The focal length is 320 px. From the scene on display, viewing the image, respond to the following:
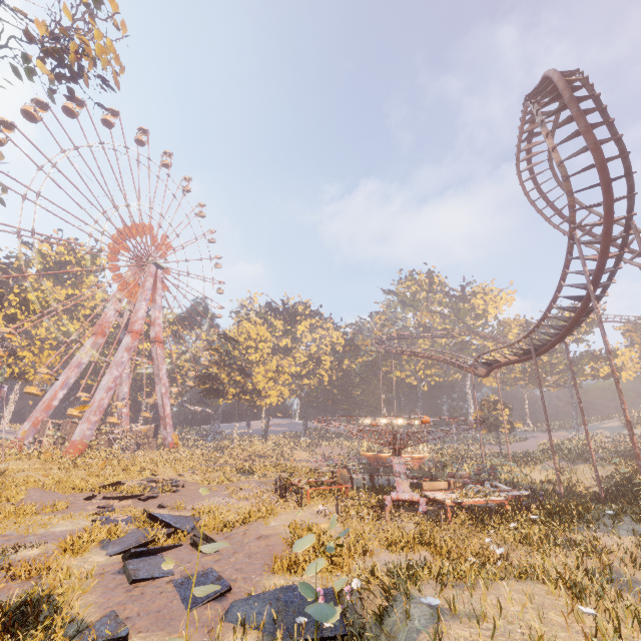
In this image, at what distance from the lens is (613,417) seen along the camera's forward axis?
188 feet

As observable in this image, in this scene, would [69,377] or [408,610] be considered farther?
[69,377]

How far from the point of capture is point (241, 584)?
25.1 feet

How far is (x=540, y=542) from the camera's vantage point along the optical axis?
377 inches

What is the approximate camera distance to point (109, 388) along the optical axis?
1480 inches

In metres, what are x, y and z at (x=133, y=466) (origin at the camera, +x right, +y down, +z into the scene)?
(-15.06, 11.75, 25.84)

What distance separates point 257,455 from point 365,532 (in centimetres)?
3979

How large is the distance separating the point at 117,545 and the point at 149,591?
363 centimetres

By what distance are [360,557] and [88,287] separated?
281ft

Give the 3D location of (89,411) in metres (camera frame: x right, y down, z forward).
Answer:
(-25.62, 10.06, 35.56)

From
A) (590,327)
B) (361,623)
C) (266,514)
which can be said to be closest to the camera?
(361,623)

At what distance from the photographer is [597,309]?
13.8m

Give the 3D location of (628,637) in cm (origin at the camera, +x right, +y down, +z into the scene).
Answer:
(445, 458, 463)

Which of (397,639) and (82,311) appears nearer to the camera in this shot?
(397,639)

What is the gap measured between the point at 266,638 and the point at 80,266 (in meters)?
78.8

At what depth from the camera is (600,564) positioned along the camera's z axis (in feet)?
25.0

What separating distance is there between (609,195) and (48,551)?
943 inches

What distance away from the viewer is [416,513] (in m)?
13.8

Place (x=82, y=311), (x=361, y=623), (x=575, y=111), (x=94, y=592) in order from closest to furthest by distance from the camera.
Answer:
(x=361, y=623)
(x=94, y=592)
(x=575, y=111)
(x=82, y=311)

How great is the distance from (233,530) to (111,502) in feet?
27.8

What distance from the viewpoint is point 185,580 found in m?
7.71

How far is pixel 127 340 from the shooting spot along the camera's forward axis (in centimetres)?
4166

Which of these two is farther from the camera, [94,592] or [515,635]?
[94,592]
